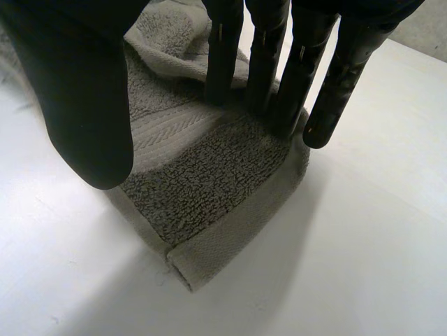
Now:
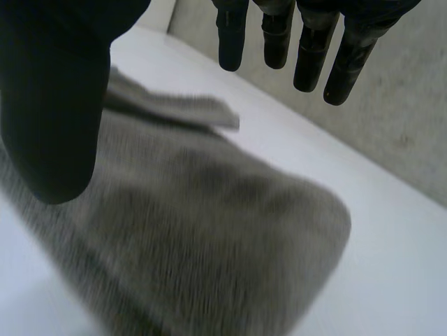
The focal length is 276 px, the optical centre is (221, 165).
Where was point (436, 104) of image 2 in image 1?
out of view
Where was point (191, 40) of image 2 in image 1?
out of view
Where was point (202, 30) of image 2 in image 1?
out of view
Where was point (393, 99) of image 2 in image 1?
out of view
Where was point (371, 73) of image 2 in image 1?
out of view
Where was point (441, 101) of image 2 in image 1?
out of view
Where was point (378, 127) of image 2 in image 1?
out of view
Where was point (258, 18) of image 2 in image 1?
out of view
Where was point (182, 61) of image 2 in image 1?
out of view
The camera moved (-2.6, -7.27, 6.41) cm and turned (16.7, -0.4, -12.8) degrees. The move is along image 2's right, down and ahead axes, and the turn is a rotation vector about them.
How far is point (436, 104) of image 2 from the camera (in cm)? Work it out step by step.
In image 1: out of view, so can't triangulate
Depth by eye: about 54.0 cm
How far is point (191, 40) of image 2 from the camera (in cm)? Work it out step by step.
In image 1: out of view, so can't triangulate
Depth by eye: about 88.7 cm
